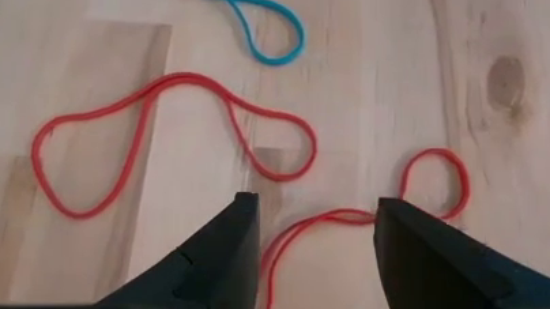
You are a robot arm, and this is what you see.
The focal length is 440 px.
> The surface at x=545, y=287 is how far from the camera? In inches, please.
2.4 inches
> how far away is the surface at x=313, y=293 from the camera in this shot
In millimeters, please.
170 millimeters
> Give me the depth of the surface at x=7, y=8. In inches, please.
8.2 inches
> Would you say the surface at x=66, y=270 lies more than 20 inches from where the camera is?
Nope
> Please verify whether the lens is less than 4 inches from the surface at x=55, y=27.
Nope
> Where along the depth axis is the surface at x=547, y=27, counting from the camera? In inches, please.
7.9 inches
